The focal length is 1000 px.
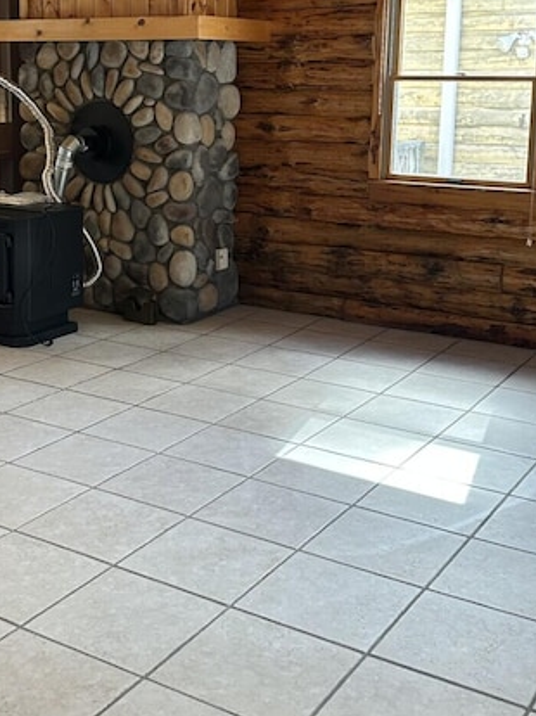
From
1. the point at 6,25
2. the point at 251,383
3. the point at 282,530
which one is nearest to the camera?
the point at 282,530

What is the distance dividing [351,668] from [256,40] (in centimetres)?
417

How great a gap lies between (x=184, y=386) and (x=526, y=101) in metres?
2.36

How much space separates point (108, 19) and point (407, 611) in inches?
152

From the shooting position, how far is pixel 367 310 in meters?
6.05

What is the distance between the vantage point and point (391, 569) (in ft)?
10.5

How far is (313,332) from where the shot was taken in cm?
585

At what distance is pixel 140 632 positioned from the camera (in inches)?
110

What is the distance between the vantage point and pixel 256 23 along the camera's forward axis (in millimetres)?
5801

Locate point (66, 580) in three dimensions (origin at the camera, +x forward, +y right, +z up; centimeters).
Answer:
(302, -60, -65)

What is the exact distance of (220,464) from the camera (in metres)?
3.93

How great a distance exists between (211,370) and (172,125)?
4.89 feet

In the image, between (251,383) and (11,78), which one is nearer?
(251,383)

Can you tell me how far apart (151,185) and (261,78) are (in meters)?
0.98

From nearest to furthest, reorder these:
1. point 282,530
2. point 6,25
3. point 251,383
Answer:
point 282,530
point 251,383
point 6,25

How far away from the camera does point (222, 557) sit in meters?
3.21

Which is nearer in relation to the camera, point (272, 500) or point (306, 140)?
point (272, 500)

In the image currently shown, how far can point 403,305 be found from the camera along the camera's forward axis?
19.5 feet

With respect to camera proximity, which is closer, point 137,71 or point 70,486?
point 70,486

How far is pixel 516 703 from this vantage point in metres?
2.62

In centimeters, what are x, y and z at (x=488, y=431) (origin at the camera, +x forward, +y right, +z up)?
(442, 92, -29)

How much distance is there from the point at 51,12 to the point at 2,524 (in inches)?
144

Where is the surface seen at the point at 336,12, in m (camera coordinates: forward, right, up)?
(5.68, 0.40, 1.99)
